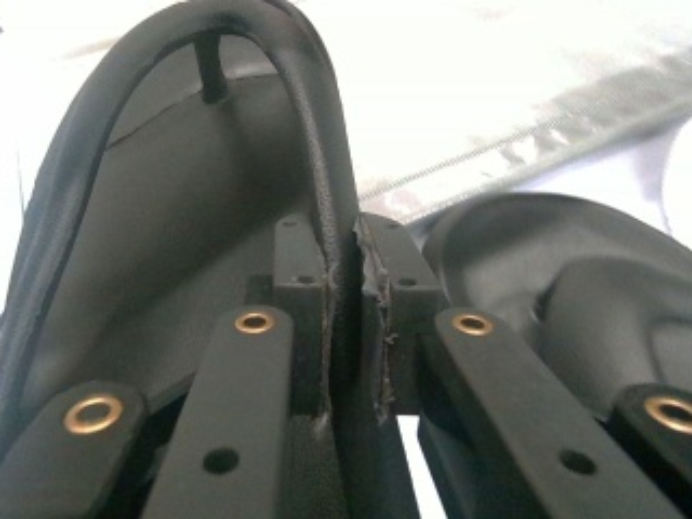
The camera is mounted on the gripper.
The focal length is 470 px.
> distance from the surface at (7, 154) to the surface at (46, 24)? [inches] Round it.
6 inches.
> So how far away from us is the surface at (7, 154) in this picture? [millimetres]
261 millimetres.
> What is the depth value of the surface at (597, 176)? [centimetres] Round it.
24 centimetres.
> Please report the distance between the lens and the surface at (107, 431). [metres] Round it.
0.05 metres.
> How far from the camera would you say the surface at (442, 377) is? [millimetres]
72 millimetres.
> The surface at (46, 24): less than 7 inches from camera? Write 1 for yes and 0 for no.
0
